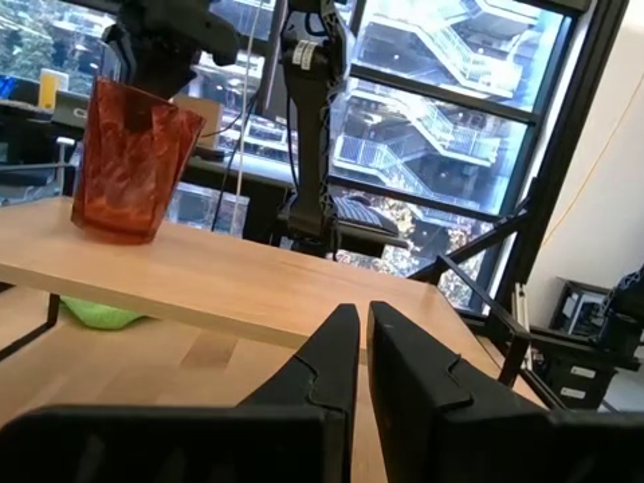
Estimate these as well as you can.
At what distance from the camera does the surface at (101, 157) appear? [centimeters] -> The camera is separated from the surface at (101, 157) by 32 centimeters.
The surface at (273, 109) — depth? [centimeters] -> In camera coordinates, the surface at (273, 109) has a depth of 104 centimeters.
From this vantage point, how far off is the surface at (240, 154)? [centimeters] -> The camera is separated from the surface at (240, 154) by 121 centimeters.
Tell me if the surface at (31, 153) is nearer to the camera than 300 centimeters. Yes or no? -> Yes.
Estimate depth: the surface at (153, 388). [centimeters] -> In camera coordinates, the surface at (153, 388) has a depth of 42 centimeters.
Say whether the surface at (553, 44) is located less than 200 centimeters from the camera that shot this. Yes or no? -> No.
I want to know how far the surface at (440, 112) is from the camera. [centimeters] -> From where the picture was taken, the surface at (440, 112) is about 335 centimeters away.
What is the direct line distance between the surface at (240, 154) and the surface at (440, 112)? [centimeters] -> The Euclidean distance from the surface at (240, 154) to the surface at (440, 112) measures 254 centimeters.
